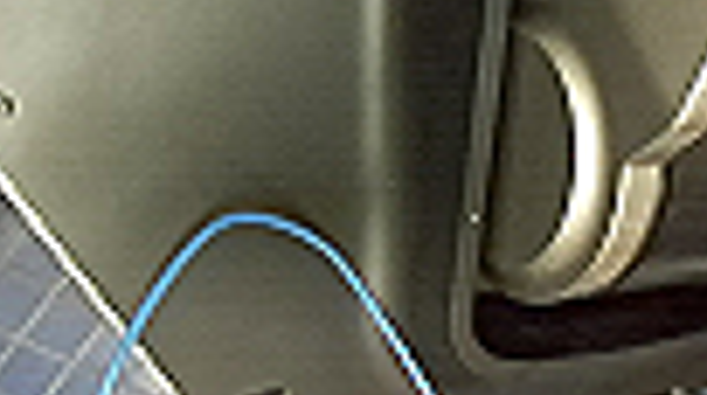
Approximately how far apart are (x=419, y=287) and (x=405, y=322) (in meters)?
0.020

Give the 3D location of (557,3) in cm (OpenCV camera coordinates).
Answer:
(7.9, -7.5, 23.5)

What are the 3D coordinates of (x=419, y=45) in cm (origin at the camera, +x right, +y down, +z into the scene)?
(2.9, -6.6, 26.7)

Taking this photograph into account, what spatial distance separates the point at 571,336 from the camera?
0.328 metres

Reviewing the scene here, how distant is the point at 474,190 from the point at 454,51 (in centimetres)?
5.9

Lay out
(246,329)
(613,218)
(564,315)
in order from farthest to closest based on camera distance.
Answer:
(564,315) → (246,329) → (613,218)

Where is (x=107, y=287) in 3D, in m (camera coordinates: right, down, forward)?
(-0.097, 0.035, 0.250)

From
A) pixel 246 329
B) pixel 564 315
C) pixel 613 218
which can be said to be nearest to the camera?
pixel 613 218

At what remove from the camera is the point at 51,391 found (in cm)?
60.3

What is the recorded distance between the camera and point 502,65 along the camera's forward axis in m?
0.249

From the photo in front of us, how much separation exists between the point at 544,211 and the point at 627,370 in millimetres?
134

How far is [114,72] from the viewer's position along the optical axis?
0.237 metres

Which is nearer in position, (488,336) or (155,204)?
(155,204)

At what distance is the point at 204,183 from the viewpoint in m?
0.256

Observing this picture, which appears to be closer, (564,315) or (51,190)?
(51,190)

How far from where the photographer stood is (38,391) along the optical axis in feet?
1.966

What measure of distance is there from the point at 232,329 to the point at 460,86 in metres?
0.142

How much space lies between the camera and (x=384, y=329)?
0.295 m

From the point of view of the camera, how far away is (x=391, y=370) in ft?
0.990

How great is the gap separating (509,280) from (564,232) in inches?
1.68

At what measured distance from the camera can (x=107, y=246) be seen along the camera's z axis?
0.810 ft

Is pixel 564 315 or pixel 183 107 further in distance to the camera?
pixel 564 315

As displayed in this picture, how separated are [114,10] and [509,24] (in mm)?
153
